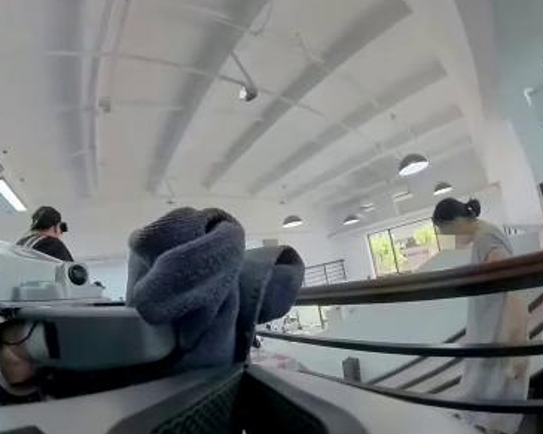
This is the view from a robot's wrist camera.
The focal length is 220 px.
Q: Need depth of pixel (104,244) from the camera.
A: 423.7 cm.
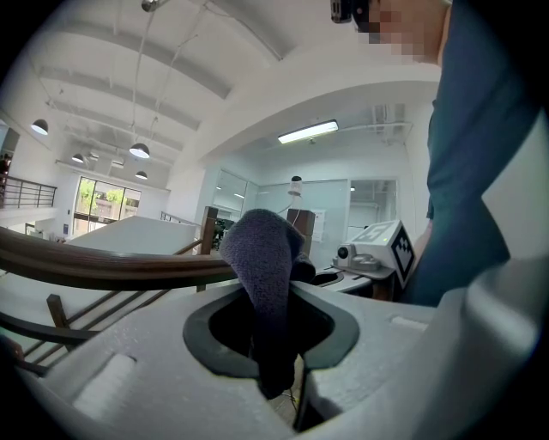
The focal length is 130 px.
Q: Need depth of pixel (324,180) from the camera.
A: 256.1 cm.
